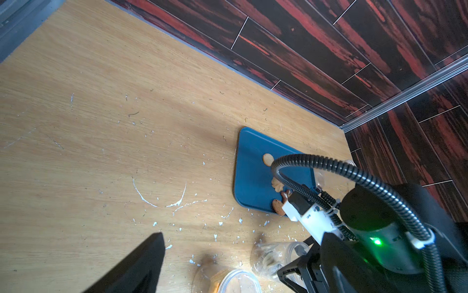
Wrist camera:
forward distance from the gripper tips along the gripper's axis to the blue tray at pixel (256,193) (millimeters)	268
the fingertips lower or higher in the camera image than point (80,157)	lower
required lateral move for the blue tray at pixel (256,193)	right
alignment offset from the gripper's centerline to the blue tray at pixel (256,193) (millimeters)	42 to the right; 204 down
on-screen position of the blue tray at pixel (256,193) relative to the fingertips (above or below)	above
